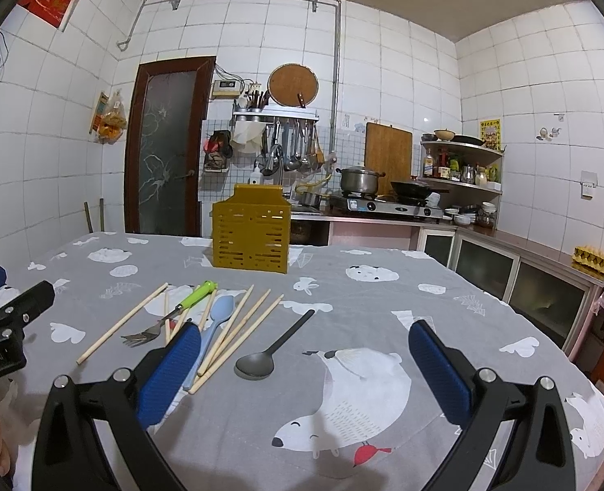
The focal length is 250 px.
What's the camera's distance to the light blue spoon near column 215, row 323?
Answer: The distance between the lens and the light blue spoon near column 215, row 323 is 11 inches.
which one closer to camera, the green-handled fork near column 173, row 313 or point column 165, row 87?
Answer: Looking at the green-handled fork near column 173, row 313 and point column 165, row 87, what sits nearer the lens is the green-handled fork near column 173, row 313.
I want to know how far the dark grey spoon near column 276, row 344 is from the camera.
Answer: The z-distance from the camera to the dark grey spoon near column 276, row 344 is 10 inches.
